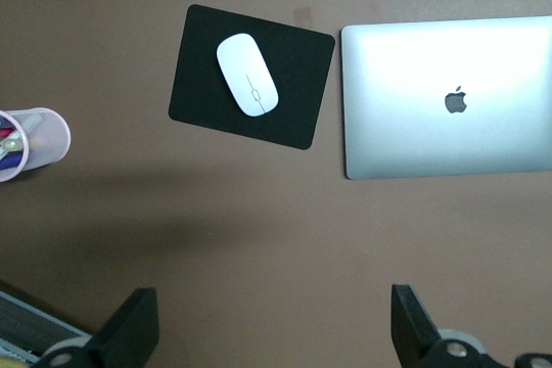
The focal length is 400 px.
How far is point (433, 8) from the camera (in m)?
0.53
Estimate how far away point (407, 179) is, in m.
0.56
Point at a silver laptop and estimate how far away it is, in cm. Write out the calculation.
Pixel: (458, 97)
Opposite edges: (452, 21), (459, 174)
Apparent size = √((459 - 452)² + (174 - 21)²) = 153 px
True size ≈ 20.8 cm
Depth = focal length · true size / apparent size = 400 · 20.8 / 153 = 54.4 cm
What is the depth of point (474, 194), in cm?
56.3
